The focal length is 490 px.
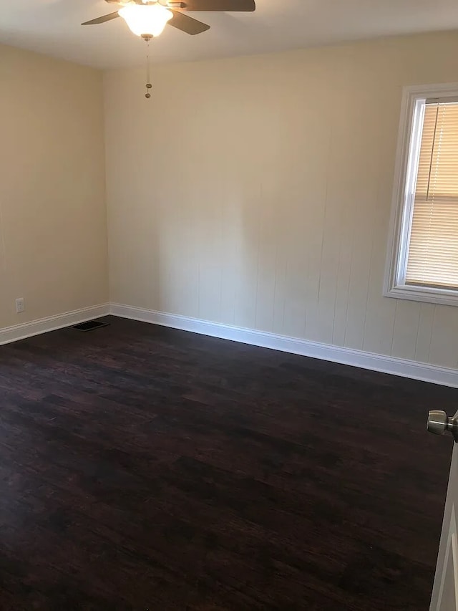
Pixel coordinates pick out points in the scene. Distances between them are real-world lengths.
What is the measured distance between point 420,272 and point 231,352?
5.38 ft

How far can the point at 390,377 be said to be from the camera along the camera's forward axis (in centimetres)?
371

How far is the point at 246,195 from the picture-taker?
415 cm

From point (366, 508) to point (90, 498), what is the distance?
1.25 metres

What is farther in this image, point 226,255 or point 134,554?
point 226,255

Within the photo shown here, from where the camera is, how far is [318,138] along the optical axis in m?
3.75

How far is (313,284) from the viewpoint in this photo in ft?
13.1

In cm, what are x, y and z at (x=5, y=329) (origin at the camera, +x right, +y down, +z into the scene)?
(-193, 20, 421)

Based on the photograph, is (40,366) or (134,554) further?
(40,366)

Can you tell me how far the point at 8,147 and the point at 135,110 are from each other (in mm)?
1238

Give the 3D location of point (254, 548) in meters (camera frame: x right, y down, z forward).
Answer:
(0.10, 0.97, 1.94)

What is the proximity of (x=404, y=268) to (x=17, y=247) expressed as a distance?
320 cm

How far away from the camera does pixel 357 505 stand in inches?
87.7

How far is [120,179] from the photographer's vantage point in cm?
489

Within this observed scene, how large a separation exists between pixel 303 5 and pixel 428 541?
281cm

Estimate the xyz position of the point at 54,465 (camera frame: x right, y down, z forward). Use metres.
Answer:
(-0.88, 0.81, 2.45)

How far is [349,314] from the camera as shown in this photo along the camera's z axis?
3889mm

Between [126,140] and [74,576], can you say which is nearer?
[74,576]

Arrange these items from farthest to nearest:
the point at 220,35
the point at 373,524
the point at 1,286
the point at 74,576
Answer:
1. the point at 1,286
2. the point at 220,35
3. the point at 373,524
4. the point at 74,576

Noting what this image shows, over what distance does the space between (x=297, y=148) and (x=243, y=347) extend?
1725 millimetres

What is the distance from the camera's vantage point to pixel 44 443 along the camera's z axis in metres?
2.66

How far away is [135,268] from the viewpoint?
499 cm

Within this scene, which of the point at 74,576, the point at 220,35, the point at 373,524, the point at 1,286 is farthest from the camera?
the point at 1,286
